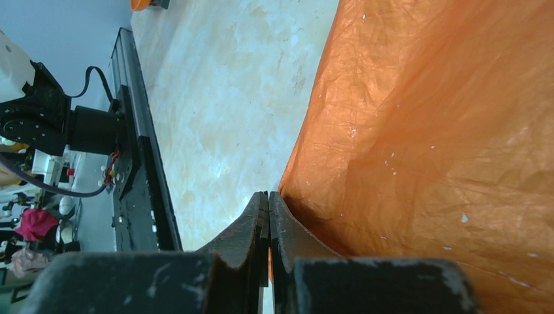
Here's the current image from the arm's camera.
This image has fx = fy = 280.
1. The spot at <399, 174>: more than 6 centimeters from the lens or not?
yes
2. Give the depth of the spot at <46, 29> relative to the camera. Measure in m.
0.541
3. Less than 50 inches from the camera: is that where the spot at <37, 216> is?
no
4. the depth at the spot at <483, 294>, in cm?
8.1
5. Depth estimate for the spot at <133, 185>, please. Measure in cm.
35.4
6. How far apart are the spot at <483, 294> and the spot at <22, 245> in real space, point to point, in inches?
135.5
